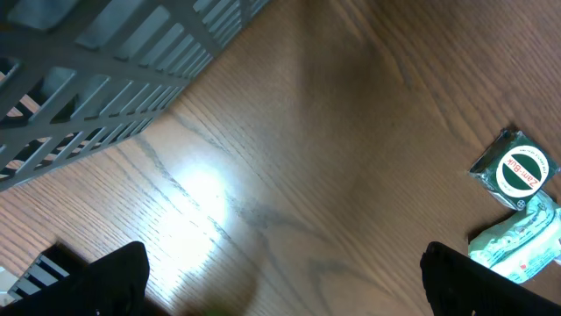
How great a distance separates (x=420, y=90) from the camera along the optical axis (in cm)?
30.4

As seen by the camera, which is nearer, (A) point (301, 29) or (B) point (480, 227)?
(A) point (301, 29)

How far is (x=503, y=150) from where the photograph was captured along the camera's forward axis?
29.6 centimetres

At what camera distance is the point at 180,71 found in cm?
20.9

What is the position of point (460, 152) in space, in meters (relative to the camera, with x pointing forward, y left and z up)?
(0.316, -0.199, 0.007)

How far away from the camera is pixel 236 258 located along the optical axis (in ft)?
1.056

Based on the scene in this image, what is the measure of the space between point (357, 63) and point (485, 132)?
0.165 m

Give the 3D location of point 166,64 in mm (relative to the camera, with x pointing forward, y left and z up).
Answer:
(174, 71, 58)

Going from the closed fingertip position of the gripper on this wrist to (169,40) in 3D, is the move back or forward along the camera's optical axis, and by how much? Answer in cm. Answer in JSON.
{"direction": "forward", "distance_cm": 5.1}

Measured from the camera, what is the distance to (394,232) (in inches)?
12.87

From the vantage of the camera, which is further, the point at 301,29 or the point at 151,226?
the point at 151,226

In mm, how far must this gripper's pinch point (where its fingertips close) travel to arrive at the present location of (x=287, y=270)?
251

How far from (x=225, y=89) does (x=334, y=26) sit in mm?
129

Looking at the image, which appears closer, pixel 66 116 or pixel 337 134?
pixel 66 116

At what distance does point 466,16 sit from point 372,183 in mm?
201

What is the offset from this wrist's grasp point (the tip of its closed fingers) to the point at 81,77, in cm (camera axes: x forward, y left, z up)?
(1.7, 7.9, 6.6)

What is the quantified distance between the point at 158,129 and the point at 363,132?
0.217 m

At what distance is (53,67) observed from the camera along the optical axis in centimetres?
9.4

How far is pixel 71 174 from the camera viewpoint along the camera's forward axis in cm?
29.8

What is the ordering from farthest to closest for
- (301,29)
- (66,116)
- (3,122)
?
(301,29), (66,116), (3,122)

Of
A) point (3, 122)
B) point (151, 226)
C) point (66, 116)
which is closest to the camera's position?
point (3, 122)

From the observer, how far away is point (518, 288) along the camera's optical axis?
0.209ft

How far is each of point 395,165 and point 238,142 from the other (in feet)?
0.571

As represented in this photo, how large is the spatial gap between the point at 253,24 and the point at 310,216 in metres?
0.211

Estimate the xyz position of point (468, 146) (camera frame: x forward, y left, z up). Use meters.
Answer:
(0.316, -0.208, 0.014)

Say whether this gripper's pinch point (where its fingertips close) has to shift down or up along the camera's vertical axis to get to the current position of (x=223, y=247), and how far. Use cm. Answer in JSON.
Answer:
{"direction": "down", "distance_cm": 6.6}

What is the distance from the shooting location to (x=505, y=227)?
30.9cm
